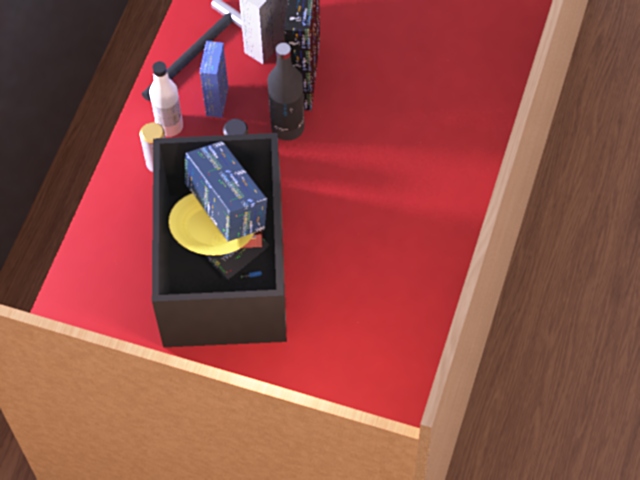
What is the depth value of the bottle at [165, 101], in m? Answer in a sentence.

The camera sees the bottle at [165, 101] at a depth of 3.36m.

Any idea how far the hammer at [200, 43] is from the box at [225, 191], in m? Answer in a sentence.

The hammer at [200, 43] and the box at [225, 191] are 0.59m apart.

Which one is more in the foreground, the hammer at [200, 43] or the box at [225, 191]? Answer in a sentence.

Between the hammer at [200, 43] and the box at [225, 191], the one that comes first in depth is the box.

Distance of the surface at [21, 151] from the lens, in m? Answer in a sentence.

The z-distance from the camera to the surface at [21, 151] is 3.94m.

